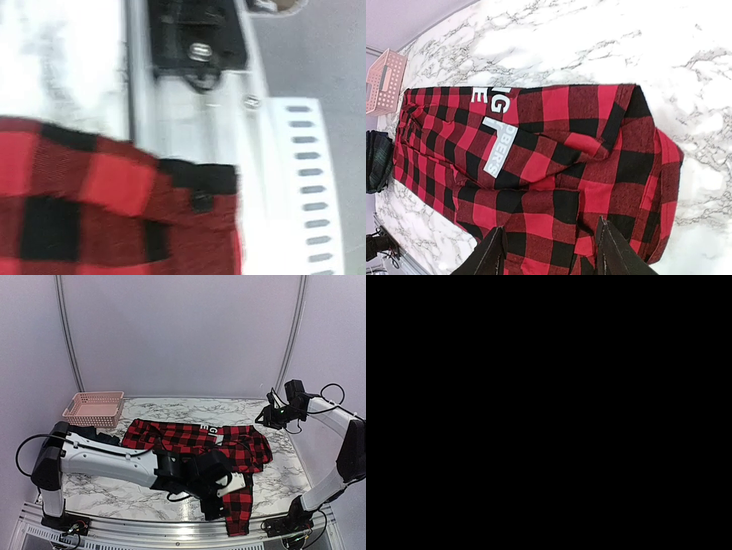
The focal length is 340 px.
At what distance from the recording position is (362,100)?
0.231 metres

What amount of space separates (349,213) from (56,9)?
250mm

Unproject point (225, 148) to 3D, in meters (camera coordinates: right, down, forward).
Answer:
(0.026, 0.007, 0.207)

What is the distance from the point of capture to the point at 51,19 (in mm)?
228

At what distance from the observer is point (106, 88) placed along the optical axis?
0.212m

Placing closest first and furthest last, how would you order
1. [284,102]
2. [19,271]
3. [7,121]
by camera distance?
[19,271] → [7,121] → [284,102]

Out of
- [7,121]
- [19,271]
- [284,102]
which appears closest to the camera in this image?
[19,271]

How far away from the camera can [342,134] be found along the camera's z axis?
0.219 m

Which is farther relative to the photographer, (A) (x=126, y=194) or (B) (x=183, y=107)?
(B) (x=183, y=107)

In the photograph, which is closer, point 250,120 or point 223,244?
point 223,244

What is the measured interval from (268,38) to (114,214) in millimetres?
164

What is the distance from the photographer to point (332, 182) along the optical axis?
0.207 m

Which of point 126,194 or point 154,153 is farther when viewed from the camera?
point 154,153

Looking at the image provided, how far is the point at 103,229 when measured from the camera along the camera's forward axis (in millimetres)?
178

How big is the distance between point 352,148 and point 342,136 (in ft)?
0.036

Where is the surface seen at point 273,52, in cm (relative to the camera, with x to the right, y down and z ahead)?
(6.6, -6.1, 23.5)

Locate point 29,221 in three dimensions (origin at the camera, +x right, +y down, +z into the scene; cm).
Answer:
(-8.7, 4.8, 17.6)

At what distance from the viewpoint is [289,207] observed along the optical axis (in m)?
0.198

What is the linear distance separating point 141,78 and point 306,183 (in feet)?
0.409

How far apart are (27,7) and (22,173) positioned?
0.134 meters

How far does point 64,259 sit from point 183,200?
0.073m

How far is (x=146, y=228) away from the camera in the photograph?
179 mm

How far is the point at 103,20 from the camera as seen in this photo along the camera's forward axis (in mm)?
230
